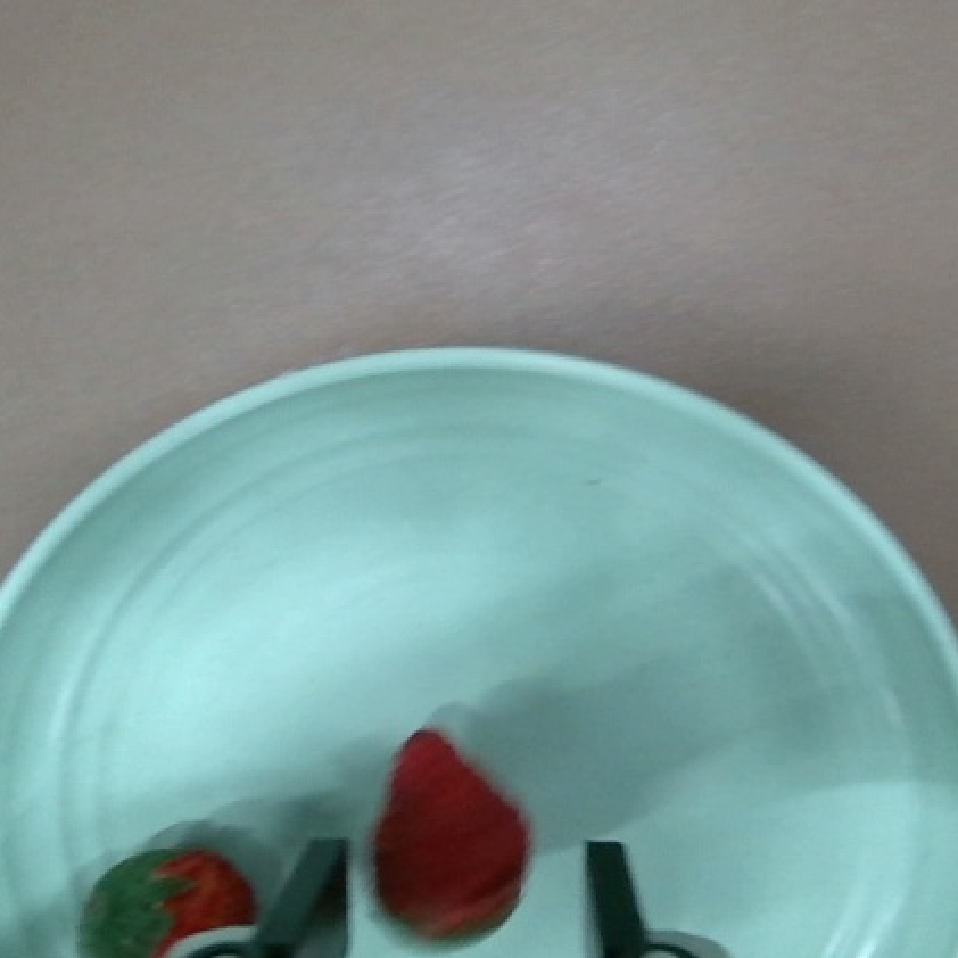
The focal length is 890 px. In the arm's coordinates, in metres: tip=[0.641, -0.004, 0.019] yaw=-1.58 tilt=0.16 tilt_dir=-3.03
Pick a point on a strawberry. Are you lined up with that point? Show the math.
Strawberry: at (453, 843)
Where the gripper would land: (463, 889)
Error right in the image ≈ -0.001 m
Error up in the image ≈ 0.014 m
Image right, in the arm's axes = (cos(yaw), sin(yaw)) = (cos(-1.58), sin(-1.58)) = (-0.009, -1.000)
Image up, in the arm's axes = (-sin(yaw), cos(yaw)) = (1.000, -0.009)
Move = error right × image right + error up × image up = -0.001 × (-0.009, -1.000) + 0.014 × (1.000, -0.009) = (0.014, 0.001) m
Goal = tip + move = (0.641, -0.004) + (0.014, 0.001) = (0.655, -0.003) m
Length of the move = √(0.014² + 0.001²) = 0.014 m
Lined up (within 0.02 m)? 0.014 < 0.02, so yes
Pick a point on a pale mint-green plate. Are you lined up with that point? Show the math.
Pale mint-green plate: at (554, 556)
Where the gripper would land: (463, 889)
Error right in the image ≈ 0.018 m
Error up in the image ≈ 0.058 m
Image right, in the arm's axes = (cos(yaw), sin(yaw)) = (cos(-1.58), sin(-1.58)) = (-0.009, -1.000)
Image up, in the arm's axes = (-sin(yaw), cos(yaw)) = (1.000, -0.009)
Move = error right × image right + error up × image up = 0.018 × (-0.009, -1.000) + 0.058 × (1.000, -0.009) = (0.058, -0.019) m
Goal = tip + move = (0.641, -0.004) + (0.058, -0.019) = (0.699, -0.023) m
Length of the move = √(0.058² + (-0.019)²) = 0.061 m
Lined up (within 0.02 m)? 0.061 ≥ 0.02, so no
